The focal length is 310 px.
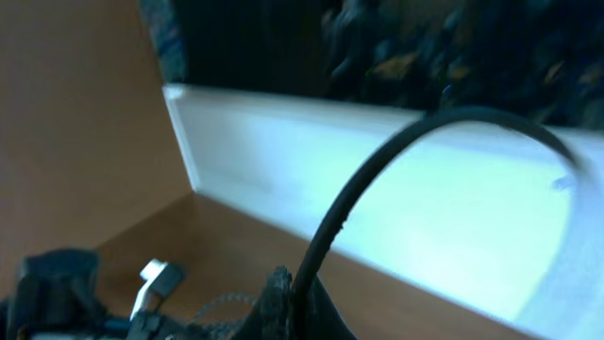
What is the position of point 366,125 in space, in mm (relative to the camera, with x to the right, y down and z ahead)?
(139, -91, 633)

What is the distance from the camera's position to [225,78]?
1.00m

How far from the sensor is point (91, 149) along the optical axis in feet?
2.74

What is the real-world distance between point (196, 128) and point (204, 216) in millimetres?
318

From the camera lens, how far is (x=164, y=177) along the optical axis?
3.366 ft

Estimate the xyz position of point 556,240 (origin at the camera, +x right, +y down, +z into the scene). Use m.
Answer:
(0.416, 0.115, 0.491)

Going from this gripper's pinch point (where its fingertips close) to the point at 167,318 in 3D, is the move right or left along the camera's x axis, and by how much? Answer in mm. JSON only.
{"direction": "left", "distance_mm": 153}

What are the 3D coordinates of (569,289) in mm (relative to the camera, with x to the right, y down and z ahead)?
(454, 202, 510)

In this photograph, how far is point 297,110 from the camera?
0.74 meters

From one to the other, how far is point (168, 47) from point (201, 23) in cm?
13.0

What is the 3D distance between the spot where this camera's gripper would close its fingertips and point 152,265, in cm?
36.5

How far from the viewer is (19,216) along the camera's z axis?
2.462ft

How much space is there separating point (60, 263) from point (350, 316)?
52.3 centimetres

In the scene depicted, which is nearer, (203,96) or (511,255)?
(511,255)

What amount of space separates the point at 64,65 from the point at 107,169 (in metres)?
0.29

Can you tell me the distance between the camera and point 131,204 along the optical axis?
962 mm

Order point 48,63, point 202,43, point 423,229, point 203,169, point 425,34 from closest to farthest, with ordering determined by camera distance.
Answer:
point 425,34, point 423,229, point 48,63, point 202,43, point 203,169

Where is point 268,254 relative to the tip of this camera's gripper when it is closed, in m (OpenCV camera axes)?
(-0.082, 0.193, 0.724)

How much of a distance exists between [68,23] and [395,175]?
2.791 ft

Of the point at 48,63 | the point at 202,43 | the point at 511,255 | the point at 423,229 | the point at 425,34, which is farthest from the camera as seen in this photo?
the point at 202,43

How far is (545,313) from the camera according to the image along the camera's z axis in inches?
21.90

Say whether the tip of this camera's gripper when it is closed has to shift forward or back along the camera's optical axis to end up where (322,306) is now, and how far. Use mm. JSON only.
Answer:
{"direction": "back", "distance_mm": 28}

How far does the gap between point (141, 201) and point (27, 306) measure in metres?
0.72

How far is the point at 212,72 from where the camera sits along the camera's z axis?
101.7 centimetres

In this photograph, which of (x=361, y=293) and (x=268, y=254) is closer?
(x=361, y=293)

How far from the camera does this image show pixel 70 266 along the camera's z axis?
1.023ft

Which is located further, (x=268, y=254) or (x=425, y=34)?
(x=268, y=254)
